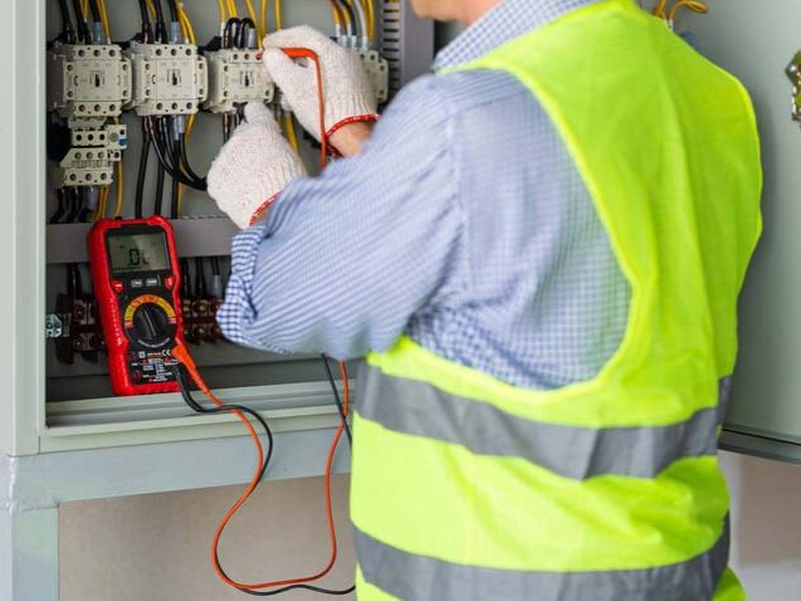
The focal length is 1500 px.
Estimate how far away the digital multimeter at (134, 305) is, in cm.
195.4
